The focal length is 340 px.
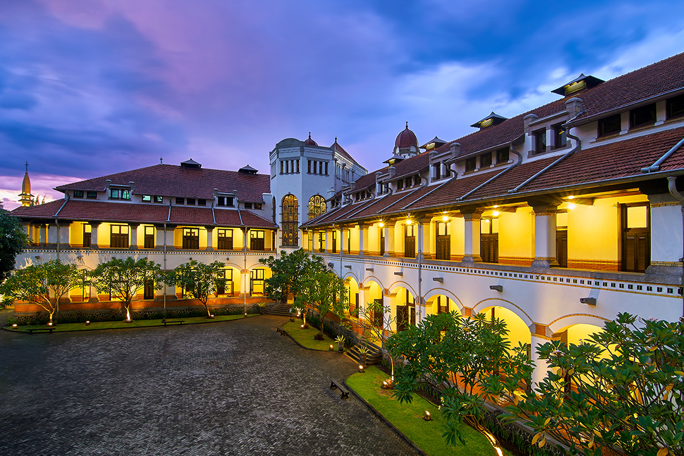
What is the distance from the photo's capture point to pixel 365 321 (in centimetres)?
2523

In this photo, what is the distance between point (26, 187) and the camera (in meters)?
66.0

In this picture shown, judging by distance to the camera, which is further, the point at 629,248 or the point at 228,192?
the point at 228,192

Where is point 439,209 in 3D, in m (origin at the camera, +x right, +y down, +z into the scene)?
(5.27, -0.99, 18.17)

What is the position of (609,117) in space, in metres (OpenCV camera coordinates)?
(11.30, -4.65, 14.11)

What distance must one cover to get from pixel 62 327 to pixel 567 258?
39096 millimetres

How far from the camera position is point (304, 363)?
2193 cm

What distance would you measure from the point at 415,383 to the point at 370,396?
6.61 meters

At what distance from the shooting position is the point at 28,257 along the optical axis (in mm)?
33126

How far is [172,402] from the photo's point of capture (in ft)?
54.2

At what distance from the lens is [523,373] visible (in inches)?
347

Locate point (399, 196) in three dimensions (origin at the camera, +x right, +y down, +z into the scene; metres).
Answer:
(4.65, -2.51, 27.29)

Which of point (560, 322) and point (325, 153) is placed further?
point (325, 153)

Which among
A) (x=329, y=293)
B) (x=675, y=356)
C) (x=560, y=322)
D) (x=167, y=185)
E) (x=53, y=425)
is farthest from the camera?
(x=167, y=185)

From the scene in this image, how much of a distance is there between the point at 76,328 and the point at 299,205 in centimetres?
2516

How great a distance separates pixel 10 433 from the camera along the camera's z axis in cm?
1393

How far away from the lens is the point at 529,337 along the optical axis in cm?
1837

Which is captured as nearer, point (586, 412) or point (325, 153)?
point (586, 412)

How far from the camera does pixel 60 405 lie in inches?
638

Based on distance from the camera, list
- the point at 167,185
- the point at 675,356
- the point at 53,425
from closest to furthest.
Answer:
the point at 675,356 < the point at 53,425 < the point at 167,185

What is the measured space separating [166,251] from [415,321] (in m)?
27.9

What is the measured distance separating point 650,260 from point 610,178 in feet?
9.46

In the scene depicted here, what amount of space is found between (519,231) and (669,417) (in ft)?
42.9
